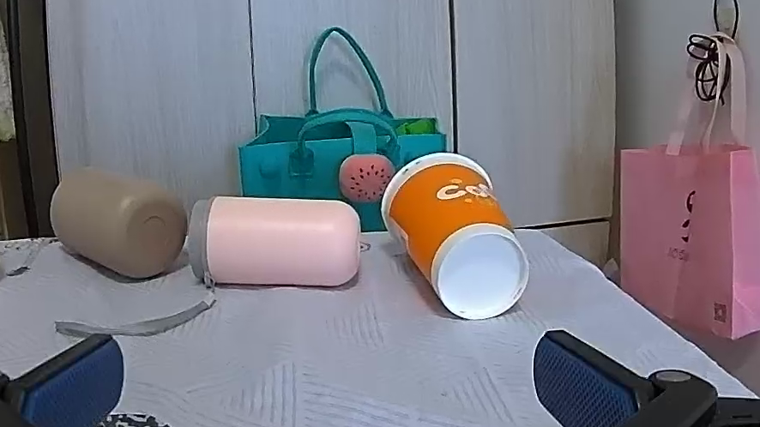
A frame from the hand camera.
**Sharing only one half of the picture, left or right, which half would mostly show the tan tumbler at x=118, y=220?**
left

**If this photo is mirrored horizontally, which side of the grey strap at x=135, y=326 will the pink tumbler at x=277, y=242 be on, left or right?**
left

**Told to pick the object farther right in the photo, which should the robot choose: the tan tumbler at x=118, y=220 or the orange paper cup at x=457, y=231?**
the orange paper cup

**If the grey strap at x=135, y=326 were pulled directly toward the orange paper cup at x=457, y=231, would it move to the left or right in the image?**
right

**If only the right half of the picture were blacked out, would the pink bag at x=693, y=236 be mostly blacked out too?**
yes

